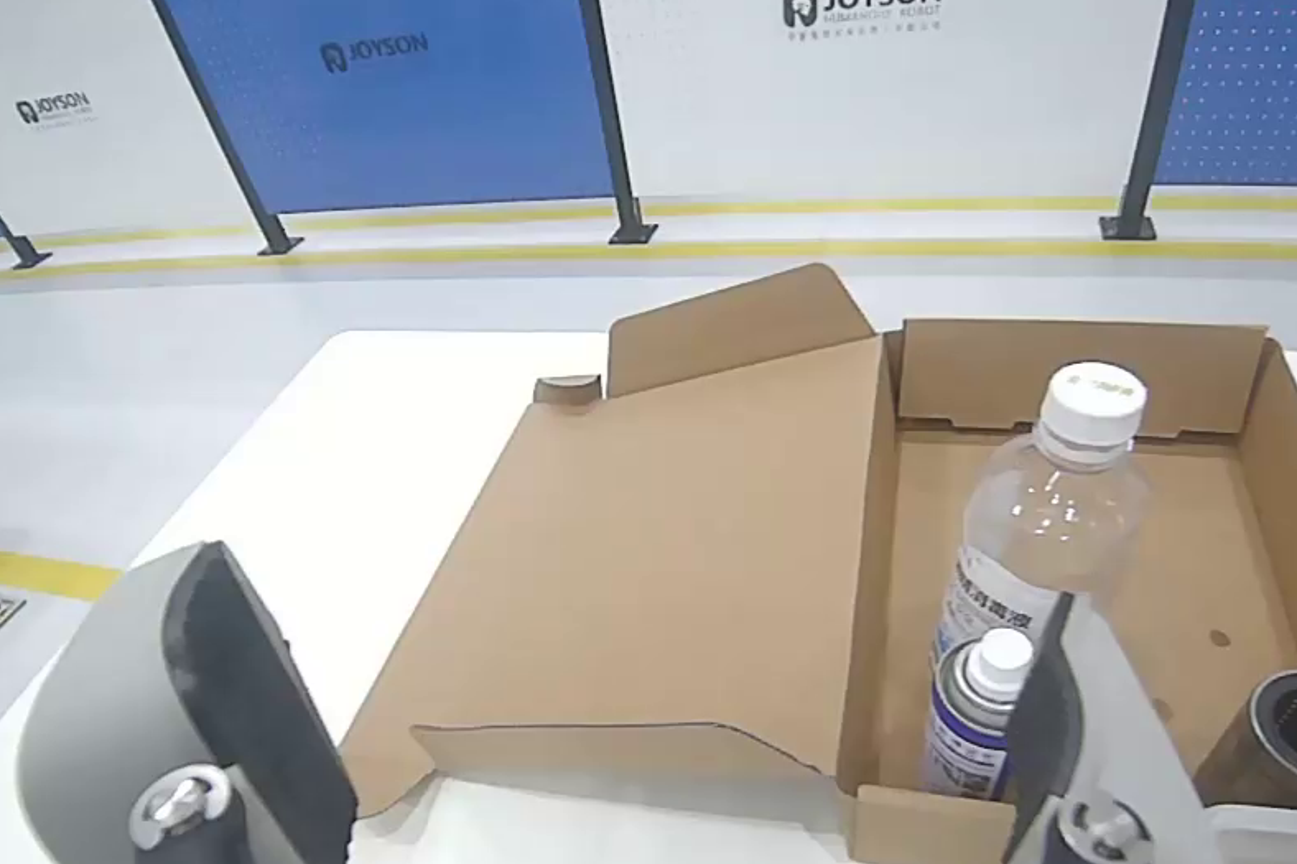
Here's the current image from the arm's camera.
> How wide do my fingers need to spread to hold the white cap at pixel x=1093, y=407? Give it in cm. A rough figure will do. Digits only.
3
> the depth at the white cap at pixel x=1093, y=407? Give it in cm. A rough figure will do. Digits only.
25
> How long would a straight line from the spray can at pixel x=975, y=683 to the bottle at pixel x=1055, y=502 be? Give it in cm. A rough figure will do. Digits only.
7
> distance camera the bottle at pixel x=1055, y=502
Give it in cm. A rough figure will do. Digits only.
27
